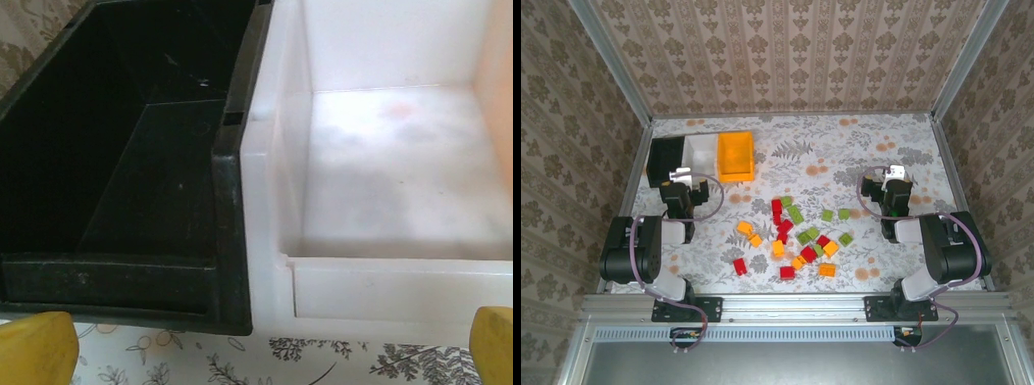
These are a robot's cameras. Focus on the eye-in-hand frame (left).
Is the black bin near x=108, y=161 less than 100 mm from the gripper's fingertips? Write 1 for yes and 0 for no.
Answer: 0
